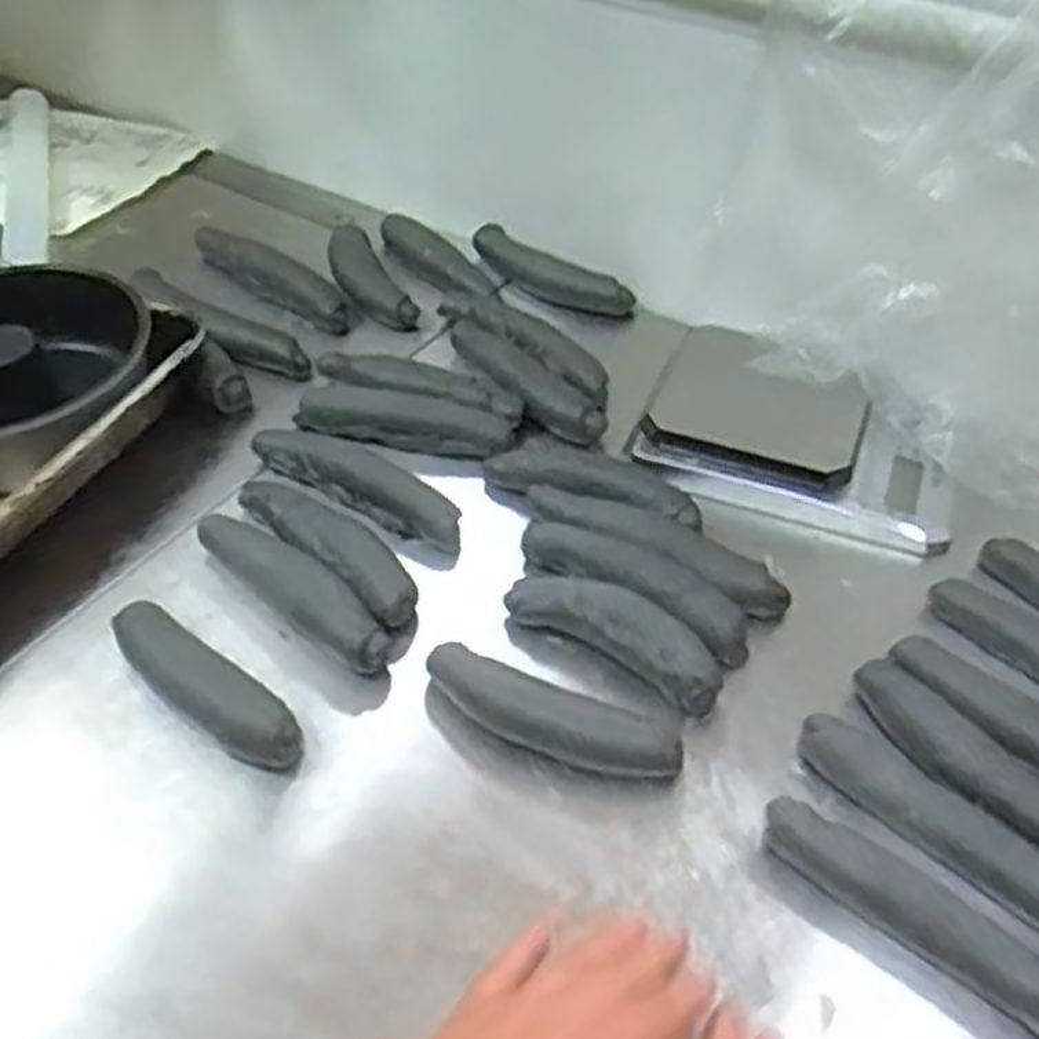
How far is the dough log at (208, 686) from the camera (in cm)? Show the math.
Edge pixels: (116, 614), (300, 763)
Actual size ~ 11.5 cm
Size in pixels = sqrt((300 - 116)**2 + (763 - 614)**2) = 237 px
Focal length ~ 1100 px
Distance from the camera = focal length * actual size / size in pixels = 1100 * 11.5 / 237 = 53.4 cm
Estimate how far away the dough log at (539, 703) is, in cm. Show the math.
Edge pixels: (425, 666), (681, 767)
Actual size ~ 13.0 cm
Size in pixels = sqrt((681 - 425)**2 + (767 - 666)**2) = 275 px
Distance from the camera = focal length * actual size / size in pixels = 1100 * 13.0 / 275 = 52.0 cm
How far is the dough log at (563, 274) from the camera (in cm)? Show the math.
Edge pixels: (471, 241), (633, 314)
Actual size ~ 13.2 cm
Size in pixels = sqrt((633 - 471)**2 + (314 - 241)**2) = 178 px
Distance from the camera = focal length * actual size / size in pixels = 1100 * 13.2 / 178 = 81.6 cm
